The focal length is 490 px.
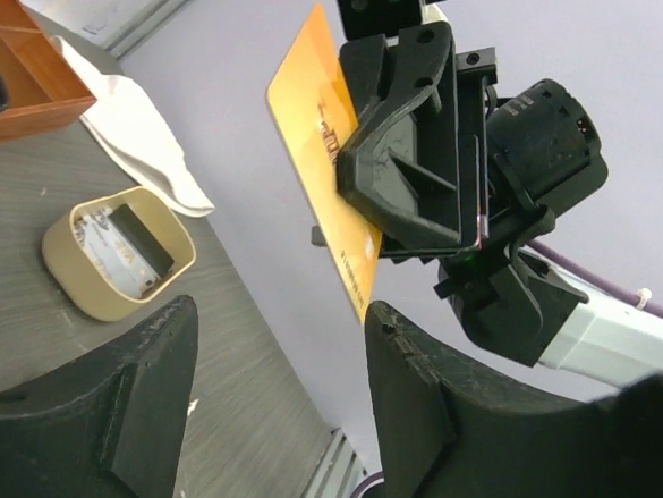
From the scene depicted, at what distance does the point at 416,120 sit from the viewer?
0.701ft

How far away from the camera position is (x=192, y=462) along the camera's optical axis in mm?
414

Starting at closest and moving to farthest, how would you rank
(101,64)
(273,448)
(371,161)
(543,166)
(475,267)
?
(371,161)
(543,166)
(475,267)
(273,448)
(101,64)

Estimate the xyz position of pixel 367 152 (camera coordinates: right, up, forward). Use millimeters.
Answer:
(11, 30, 152)

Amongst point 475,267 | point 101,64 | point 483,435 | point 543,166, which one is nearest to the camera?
point 483,435

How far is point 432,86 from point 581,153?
14.3 cm

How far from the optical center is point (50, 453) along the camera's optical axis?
55mm

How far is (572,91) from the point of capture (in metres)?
0.67

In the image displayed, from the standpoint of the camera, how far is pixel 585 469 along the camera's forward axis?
4.8 centimetres

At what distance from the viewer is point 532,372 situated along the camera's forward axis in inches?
27.87

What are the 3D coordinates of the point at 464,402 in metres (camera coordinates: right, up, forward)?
(0.019, -0.022, 0.072)

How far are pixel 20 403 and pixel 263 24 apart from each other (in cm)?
79.1

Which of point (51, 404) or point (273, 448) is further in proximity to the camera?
point (273, 448)

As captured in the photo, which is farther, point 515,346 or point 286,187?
point 286,187

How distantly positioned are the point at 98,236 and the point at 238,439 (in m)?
0.25

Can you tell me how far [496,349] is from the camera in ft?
1.08

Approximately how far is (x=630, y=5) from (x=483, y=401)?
0.76 m

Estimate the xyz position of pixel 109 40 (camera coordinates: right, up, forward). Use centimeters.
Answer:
(-36.9, 34.7, 78.1)

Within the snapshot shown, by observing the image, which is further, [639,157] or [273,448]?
[639,157]

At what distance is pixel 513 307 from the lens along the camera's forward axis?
31.4cm

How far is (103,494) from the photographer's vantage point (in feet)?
0.23

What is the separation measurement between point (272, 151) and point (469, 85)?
21.80 inches

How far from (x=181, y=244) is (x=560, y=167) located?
1.305ft
